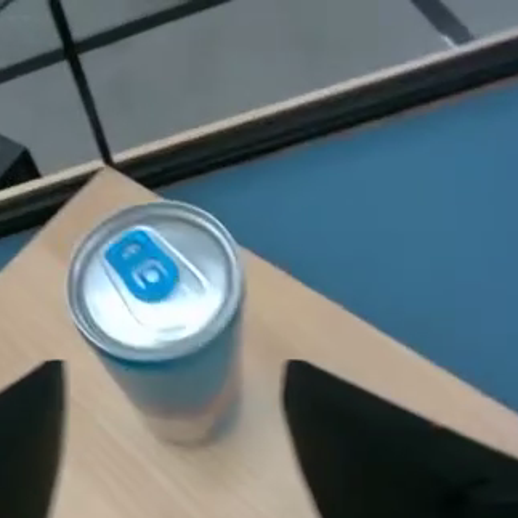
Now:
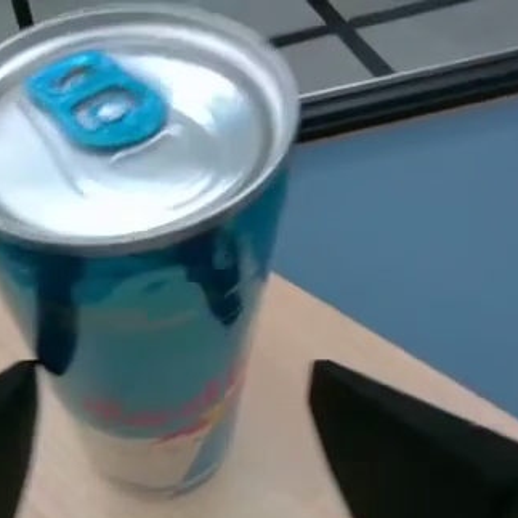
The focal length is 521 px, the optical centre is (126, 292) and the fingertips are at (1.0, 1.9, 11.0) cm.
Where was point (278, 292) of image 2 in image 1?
[280, 285]
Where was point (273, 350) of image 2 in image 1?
[275, 331]
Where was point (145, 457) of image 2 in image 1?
[187, 425]
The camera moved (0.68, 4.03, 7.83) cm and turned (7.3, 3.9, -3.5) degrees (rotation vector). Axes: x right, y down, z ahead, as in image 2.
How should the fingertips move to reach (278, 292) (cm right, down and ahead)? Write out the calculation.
Match in image 1: (280, 285)
Lens distortion: small
Corrected for the turn = (280, 285) rotated by (-7.3, -3.9, 3.5) degrees = (241, 359)
Disparity in y = 359 - 292 = 67 px
Pixels from centre = 359 - 292 = 67 px
Depth = (focal length * move down - pixels from centre * move ahead) / disparity = (521 * 4.03 - 67 * 7.83) / 67 = (2099.63 - 524.61) / 67 = 1575.02 / 67 = 23.5 cm
Right of the camera = (x - centre x) * depth / focal length = (278 - 126) * 23.5 / 521 = 6.9 cm
Down from the camera = (y - centre y) * depth / focal length = (292 - 292) * 23.5 / 521 = 0.0 cm
Offset = (right, down, depth) - fingertips = (6.9, 0.0, 23.5) - (1.0, 1.9, 11.0) = (5.9, -1.9, 12.5) cm
Between the fingers? no
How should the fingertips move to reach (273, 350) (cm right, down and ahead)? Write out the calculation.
Match in image 1: (275, 331)
Lens distortion: small
Corrected for the turn = (275, 331) rotated by (-7.3, -3.9, 3.5) degrees = (235, 406)
Disparity in y = 406 - 350 = 56 px
Pixels from centre = 406 - 292 = 114 px
Depth = (focal length * move down - pixels from centre * move ahead) / disparity = (521 * 4.03 - 114 * 7.83) / 56 = (2099.63 - 892.62) / 56 = 1207.01 / 56 = 21.6 cm
Right of the camera = (x - centre x) * depth / focal length = (273 - 126) * 21.6 / 521 = 6.1 cm
Down from the camera = (y - centre y) * depth / focal length = (350 - 292) * 21.6 / 521 = 2.4 cm
Offset = (right, down, depth) - fingertips = (6.1, 2.4, 21.6) - (1.0, 1.9, 11.0) = (5.1, 0.5, 10.6) cm
Between the fingers? no
